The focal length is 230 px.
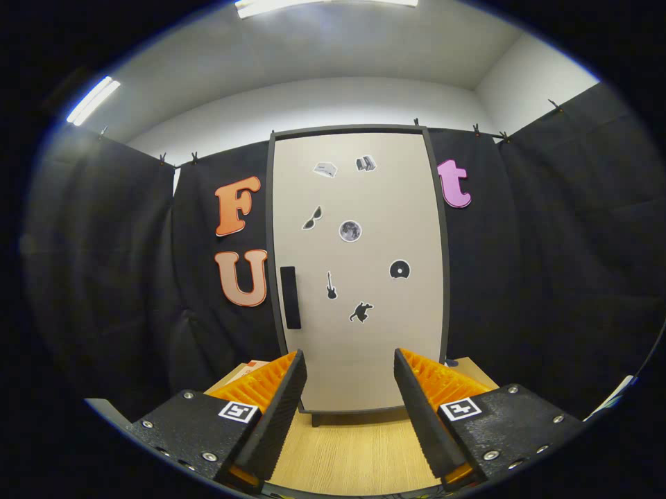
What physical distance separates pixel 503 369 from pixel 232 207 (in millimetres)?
1538

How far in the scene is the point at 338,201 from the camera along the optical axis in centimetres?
37.4

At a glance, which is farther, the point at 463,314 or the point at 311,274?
the point at 463,314

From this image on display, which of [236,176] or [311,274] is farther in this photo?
[236,176]

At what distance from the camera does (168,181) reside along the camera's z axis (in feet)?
3.20

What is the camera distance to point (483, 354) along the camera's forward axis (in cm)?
78.8

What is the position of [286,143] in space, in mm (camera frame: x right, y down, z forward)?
(-91, -231, 385)

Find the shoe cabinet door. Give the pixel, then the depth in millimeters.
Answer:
(357, 270), 368 millimeters

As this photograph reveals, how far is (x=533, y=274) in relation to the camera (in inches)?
26.97

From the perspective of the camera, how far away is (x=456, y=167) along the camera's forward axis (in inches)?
34.16

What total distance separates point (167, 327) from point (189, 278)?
31.3cm

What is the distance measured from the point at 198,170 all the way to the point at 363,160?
102.7cm

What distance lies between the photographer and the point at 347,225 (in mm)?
371

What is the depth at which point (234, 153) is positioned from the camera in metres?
0.97

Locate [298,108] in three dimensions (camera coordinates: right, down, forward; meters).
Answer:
(-0.216, -0.940, 1.068)

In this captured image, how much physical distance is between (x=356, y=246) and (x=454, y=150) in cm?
91.7

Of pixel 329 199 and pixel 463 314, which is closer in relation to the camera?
pixel 329 199

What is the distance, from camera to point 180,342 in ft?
2.72
